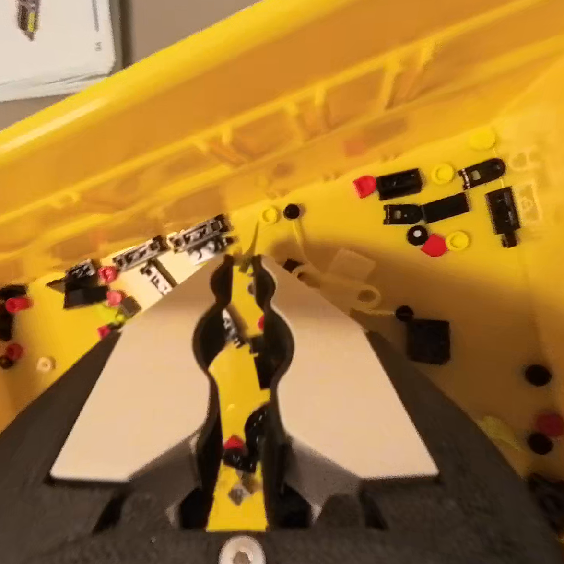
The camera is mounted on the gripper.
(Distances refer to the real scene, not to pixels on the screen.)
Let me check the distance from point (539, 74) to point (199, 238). roughly 12.8cm
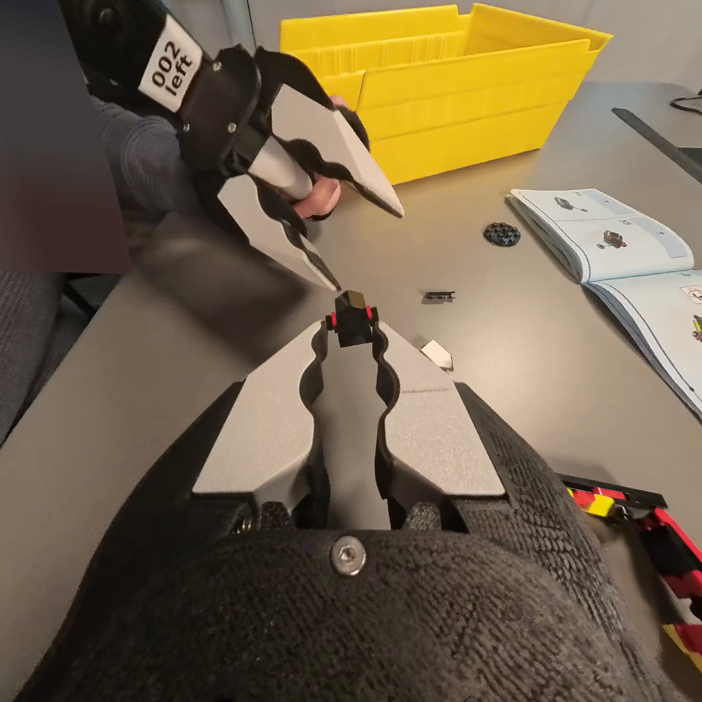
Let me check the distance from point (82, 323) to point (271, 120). roughly 21.0cm
